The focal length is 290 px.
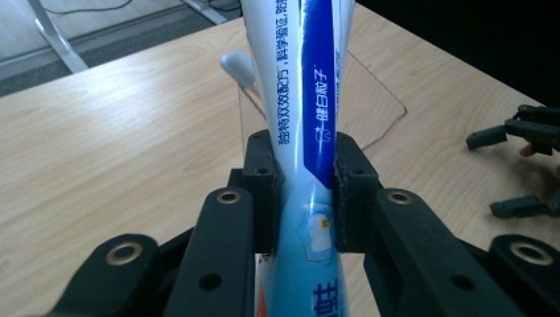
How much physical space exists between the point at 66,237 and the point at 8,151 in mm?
123

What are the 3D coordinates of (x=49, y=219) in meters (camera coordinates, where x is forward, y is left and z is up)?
(0.249, 0.202, -0.054)

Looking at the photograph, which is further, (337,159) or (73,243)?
(73,243)

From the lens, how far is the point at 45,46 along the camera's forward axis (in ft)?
4.190

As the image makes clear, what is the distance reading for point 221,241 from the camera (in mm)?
60

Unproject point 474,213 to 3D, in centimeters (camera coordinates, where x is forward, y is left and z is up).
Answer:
(30.6, -21.0, -5.9)

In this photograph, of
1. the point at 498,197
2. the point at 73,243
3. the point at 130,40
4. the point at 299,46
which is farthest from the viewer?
the point at 130,40

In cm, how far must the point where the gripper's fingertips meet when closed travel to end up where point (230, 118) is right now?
25.0

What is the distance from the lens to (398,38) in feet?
1.657

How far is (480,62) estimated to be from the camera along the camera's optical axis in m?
0.615

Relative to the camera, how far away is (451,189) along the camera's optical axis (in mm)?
321

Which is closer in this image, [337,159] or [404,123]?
[337,159]

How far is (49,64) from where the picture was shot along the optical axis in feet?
3.997

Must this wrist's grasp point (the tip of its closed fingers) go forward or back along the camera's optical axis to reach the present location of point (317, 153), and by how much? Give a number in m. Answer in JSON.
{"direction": "back", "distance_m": 0.023}

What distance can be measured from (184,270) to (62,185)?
0.287m

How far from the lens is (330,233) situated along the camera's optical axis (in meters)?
0.085

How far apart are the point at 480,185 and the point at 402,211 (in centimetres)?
32.9

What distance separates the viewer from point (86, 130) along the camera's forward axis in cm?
31.0

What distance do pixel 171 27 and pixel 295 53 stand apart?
1633 millimetres

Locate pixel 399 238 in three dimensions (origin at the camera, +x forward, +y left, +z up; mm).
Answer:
(62, -26, -17)

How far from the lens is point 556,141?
11.55 inches

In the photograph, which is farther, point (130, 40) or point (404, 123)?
point (130, 40)

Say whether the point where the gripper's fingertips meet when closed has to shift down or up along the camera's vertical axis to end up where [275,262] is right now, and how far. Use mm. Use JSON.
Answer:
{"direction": "down", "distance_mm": 29}

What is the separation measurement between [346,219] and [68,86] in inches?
15.55

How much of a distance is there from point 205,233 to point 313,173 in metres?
0.038

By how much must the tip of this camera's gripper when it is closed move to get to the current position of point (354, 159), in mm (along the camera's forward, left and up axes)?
(-22, -13, 2)

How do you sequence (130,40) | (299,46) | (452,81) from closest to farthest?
(299,46)
(452,81)
(130,40)
